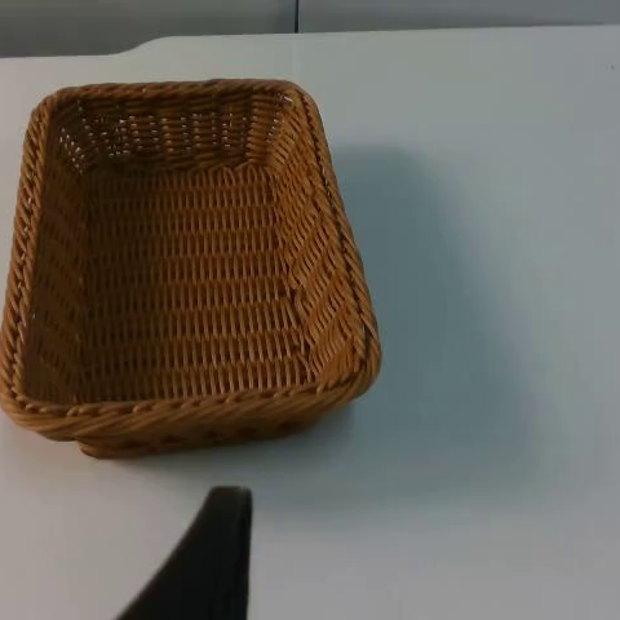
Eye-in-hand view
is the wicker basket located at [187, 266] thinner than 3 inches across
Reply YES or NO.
NO
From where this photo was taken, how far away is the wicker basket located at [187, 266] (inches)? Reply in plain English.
About 21.0 inches.
